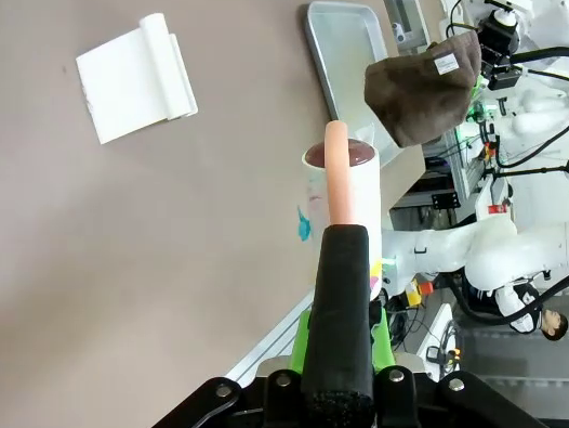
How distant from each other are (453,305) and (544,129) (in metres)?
1.17

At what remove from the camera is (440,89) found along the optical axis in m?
0.51

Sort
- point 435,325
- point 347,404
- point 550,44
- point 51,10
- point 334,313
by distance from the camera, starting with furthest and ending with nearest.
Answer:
point 435,325
point 550,44
point 51,10
point 334,313
point 347,404

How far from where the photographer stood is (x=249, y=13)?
22.43 inches

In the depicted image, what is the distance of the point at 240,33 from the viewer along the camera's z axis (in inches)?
21.87

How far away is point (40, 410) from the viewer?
317mm

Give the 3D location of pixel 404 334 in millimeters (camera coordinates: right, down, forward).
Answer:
(373, 381, 1163)

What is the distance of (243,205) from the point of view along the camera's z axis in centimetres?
55.3

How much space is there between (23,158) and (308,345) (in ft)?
1.18

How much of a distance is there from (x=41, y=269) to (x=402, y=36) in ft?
6.20

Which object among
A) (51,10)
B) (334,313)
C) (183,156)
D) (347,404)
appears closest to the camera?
(347,404)

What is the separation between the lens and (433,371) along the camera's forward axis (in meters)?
1.12

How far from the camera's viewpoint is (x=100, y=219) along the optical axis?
394mm

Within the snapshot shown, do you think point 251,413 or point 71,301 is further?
point 71,301

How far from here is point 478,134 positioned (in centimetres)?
183.4

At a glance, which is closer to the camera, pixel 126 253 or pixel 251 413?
pixel 251 413

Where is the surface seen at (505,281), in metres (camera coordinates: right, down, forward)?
(0.491, 0.153, 0.774)

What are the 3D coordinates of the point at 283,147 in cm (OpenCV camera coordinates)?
(-0.1, -10.5, 62.1)

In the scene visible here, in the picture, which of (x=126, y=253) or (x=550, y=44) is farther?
(x=550, y=44)

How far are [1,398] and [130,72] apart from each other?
0.36 meters

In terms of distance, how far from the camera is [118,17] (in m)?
0.40

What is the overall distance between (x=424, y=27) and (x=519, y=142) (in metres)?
0.98

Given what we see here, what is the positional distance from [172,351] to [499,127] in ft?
6.36
